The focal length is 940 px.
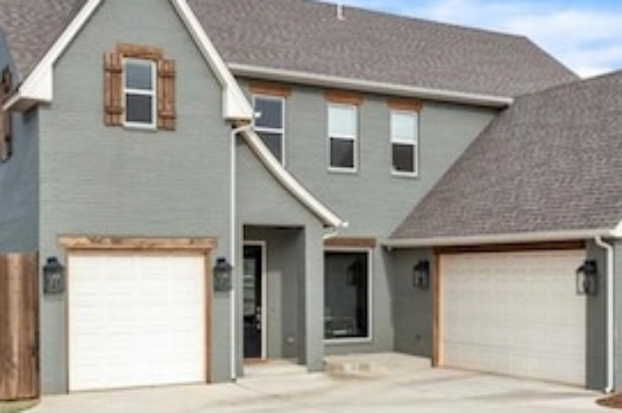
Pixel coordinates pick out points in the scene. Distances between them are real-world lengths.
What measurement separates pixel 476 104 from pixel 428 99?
4.89 ft

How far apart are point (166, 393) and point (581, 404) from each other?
7.44 m

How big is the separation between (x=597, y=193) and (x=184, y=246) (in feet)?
26.6

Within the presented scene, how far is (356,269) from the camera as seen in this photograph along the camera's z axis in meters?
23.9

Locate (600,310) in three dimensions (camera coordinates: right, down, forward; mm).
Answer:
(5415, 1938, 17033)

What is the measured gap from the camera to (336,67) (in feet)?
77.8

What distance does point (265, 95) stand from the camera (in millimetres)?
22900

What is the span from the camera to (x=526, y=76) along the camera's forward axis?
27327 millimetres

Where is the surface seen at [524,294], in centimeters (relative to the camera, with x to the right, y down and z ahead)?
(448, 184, 1934)

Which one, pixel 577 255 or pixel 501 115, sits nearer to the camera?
pixel 577 255

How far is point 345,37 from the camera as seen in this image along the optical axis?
1010 inches

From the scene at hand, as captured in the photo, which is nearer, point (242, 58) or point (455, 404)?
point (455, 404)

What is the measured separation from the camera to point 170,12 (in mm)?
18827

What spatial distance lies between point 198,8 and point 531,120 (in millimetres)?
8744

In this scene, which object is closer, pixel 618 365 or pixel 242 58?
pixel 618 365

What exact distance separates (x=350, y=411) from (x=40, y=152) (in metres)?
7.31

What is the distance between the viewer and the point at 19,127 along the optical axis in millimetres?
19155

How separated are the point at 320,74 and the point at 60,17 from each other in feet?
19.6

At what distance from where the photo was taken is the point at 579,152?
66.2 feet

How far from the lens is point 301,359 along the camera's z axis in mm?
20185

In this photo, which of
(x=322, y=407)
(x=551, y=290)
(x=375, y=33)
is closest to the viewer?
(x=322, y=407)

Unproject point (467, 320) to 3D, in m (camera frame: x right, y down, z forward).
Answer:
(3.53, 2.57, 21.00)

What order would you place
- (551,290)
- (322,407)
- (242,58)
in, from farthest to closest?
(242,58) > (551,290) > (322,407)
